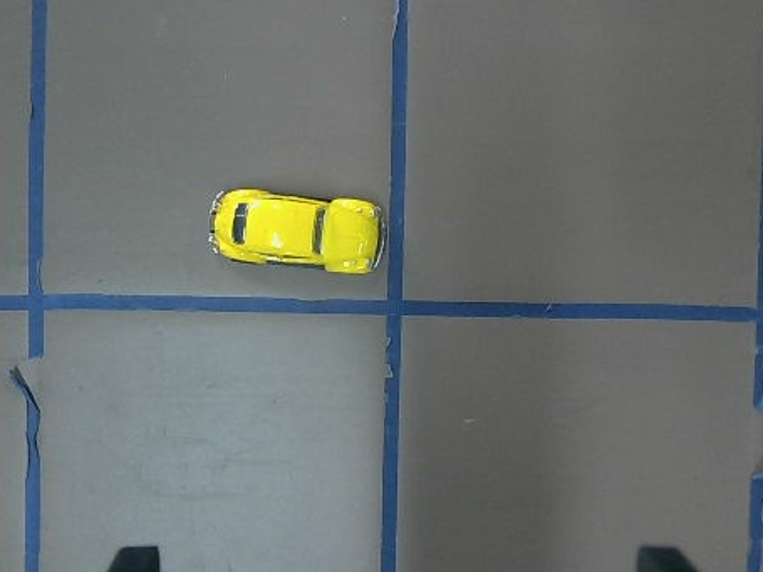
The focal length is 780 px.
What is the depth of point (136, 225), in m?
0.52
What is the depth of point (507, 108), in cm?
51.0
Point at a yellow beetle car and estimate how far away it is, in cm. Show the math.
Location: (257, 225)
Opposite edges: (209, 220), (383, 239)
Apparent span = √((383 − 209)² + (239 − 220)²) = 175 px
Actual span ≈ 11.4 cm
Distance = focal length × actual span ÷ apparent span = 780 × 11.4 ÷ 175 = 50.8 cm
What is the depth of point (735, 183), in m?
0.51
